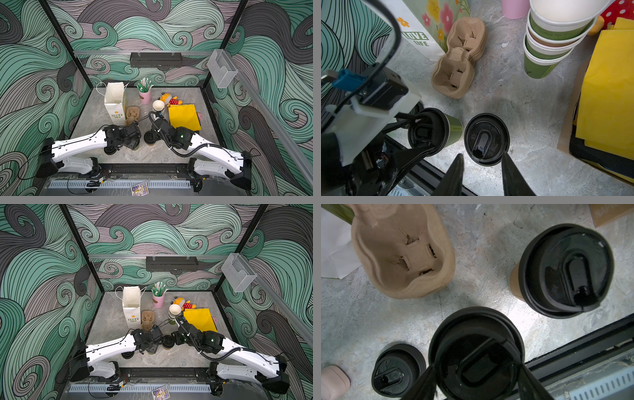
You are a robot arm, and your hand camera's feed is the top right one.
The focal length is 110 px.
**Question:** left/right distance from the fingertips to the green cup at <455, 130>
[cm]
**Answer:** 6.1 centimetres to the left

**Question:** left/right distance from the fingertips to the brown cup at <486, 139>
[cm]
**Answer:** 1.1 centimetres to the right

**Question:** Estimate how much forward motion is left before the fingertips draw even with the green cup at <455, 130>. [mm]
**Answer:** 137 millimetres

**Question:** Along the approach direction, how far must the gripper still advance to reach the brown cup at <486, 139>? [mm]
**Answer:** 81 millimetres

